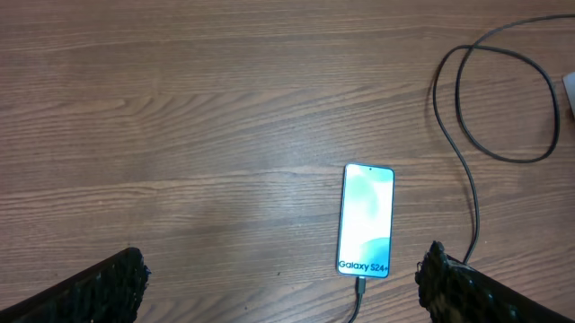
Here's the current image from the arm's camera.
the phone near x=364, y=247 grip opening	7.4cm
the phone near x=364, y=247 overall length	15.6cm
